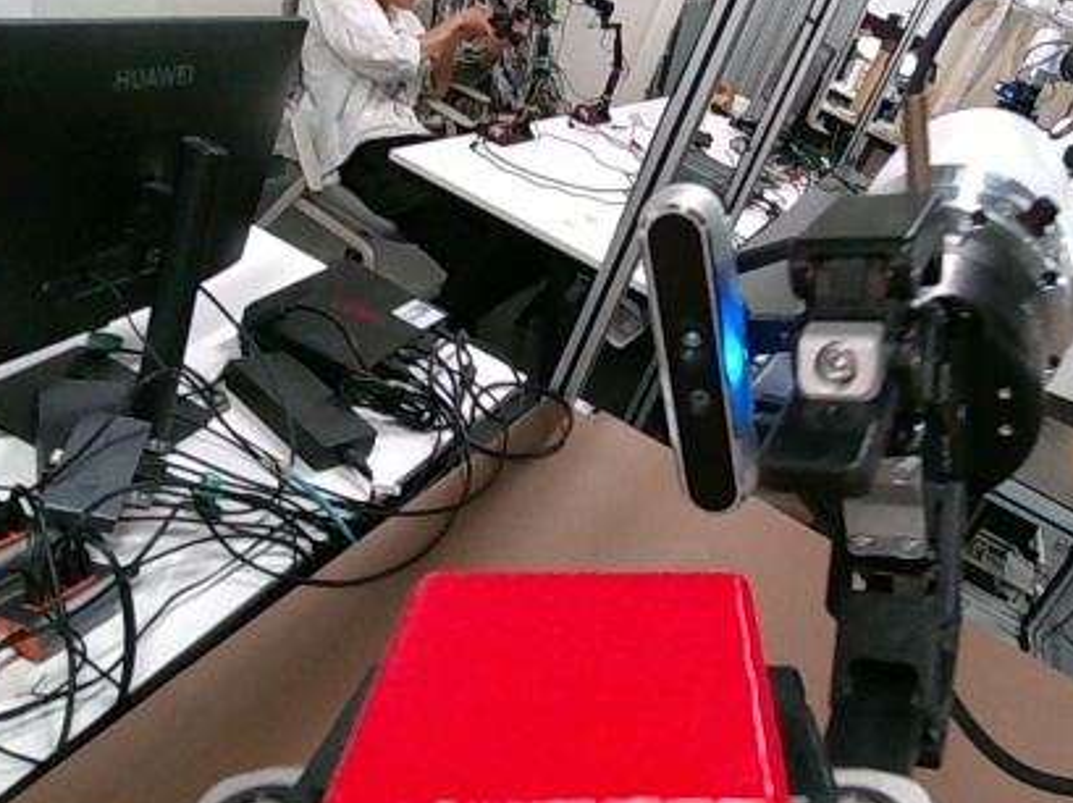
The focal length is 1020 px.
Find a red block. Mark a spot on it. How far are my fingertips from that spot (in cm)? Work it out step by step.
Where the fingertips would meet: at (582, 718), depth ≈ 16.4 cm
Red block: at (560, 780), depth ≈ 10.6 cm
Forward = object depth - fingertip depth = 10.6 - 16.4 = -5.8 cm
Right of the fingertips ≈ 0.1 cm
Down from the fingertips ≈ -1.5 cm
Total distance = √(forward² + right² + down²) = √((-5.8)² + 0.1² + (-1.5)²) = 6.0 cm
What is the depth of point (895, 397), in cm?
30.2
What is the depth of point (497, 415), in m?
1.390
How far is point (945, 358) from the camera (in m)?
0.310
